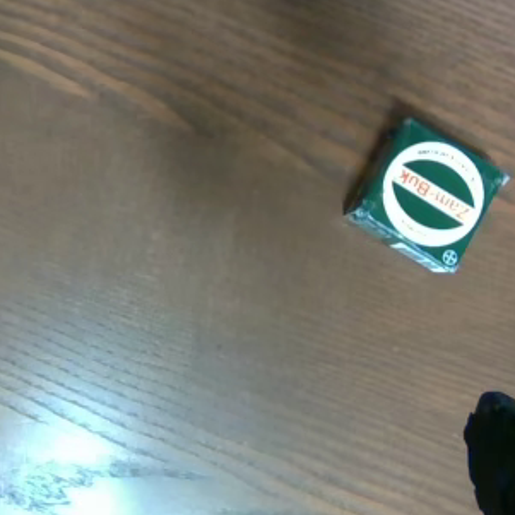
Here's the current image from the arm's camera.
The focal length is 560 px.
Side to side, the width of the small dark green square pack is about 6 centimeters.
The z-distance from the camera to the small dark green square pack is 30 centimeters.
